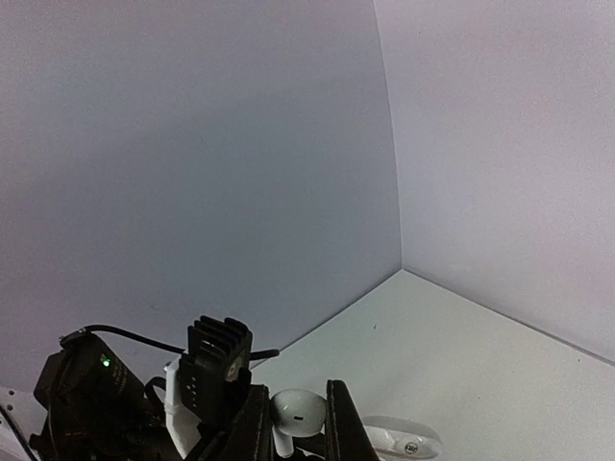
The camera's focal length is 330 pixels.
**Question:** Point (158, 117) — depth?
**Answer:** about 0.408 m

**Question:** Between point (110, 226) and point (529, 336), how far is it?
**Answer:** about 0.764 m

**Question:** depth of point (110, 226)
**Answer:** about 0.407 m

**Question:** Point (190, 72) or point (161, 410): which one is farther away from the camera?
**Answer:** point (190, 72)

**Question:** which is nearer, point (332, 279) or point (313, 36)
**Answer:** point (313, 36)

